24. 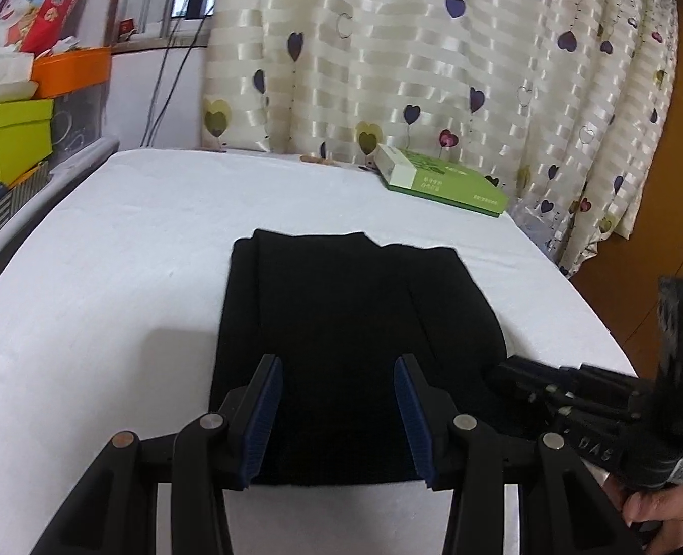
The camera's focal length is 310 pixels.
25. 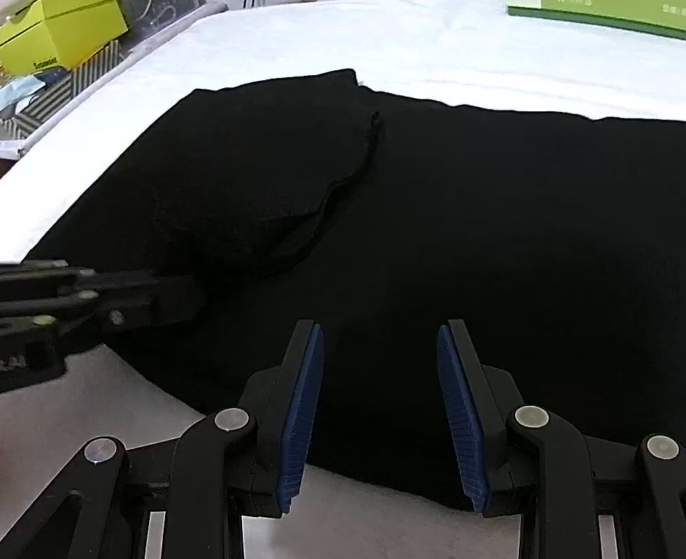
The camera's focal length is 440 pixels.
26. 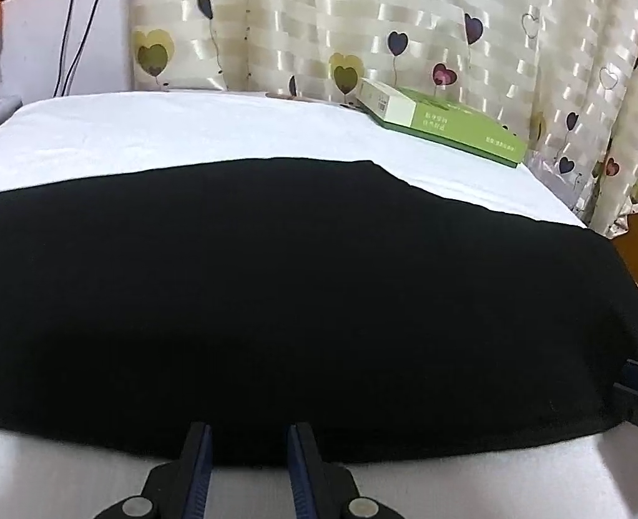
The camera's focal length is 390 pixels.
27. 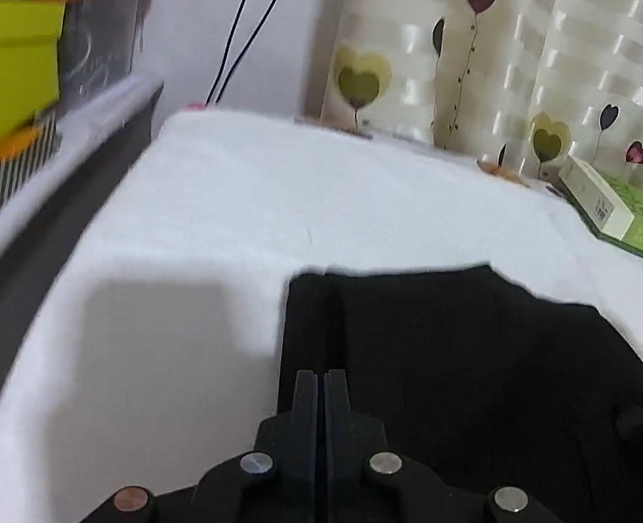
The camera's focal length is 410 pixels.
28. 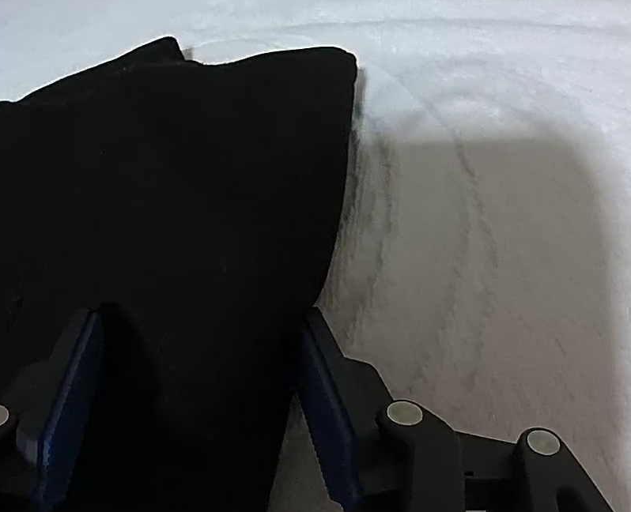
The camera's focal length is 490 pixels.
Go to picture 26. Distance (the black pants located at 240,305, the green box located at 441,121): 438 millimetres
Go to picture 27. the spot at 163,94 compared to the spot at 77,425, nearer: the spot at 77,425
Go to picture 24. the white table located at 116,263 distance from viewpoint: 221 millimetres
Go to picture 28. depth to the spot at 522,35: 169 millimetres
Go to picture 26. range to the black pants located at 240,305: 159 millimetres
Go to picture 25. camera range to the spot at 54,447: 163 millimetres
